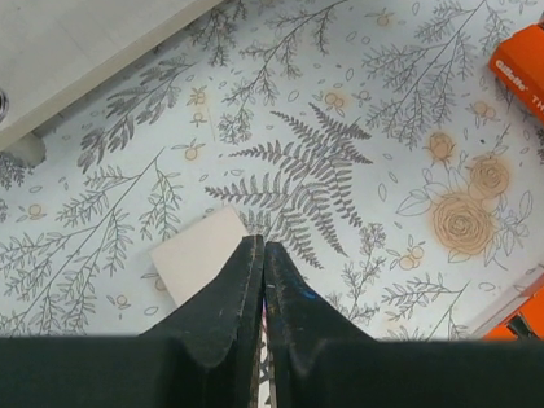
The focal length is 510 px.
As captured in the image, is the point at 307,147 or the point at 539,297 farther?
the point at 307,147

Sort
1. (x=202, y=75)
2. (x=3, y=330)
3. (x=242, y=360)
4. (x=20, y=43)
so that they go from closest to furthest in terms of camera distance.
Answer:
(x=242, y=360), (x=20, y=43), (x=3, y=330), (x=202, y=75)

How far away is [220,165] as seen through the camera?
343 millimetres

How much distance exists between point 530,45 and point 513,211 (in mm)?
117

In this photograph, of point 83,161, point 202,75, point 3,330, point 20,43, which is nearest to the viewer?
point 20,43

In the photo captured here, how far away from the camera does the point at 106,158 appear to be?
0.339 metres

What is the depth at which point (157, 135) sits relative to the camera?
1.134ft

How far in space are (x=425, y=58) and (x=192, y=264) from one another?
229mm

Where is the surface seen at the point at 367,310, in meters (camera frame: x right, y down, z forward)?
(0.060, 0.067, 0.324)

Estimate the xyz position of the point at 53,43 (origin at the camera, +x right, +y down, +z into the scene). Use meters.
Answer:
(-0.126, -0.093, 0.288)

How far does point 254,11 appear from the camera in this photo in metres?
0.376

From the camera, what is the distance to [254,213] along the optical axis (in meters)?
0.336

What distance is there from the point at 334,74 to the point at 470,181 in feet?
0.400

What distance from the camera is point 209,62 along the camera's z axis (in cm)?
36.2

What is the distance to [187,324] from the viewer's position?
8.5cm

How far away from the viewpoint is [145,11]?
0.297 m

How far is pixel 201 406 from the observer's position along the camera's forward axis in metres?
0.047

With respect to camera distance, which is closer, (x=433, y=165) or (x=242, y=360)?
(x=242, y=360)

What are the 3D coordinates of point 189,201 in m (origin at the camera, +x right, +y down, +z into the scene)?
(-0.054, -0.002, 0.335)

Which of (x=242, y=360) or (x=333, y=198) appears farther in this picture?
(x=333, y=198)

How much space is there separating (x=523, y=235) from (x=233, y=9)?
0.261m

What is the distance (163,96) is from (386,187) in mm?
166

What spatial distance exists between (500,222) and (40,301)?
0.303m
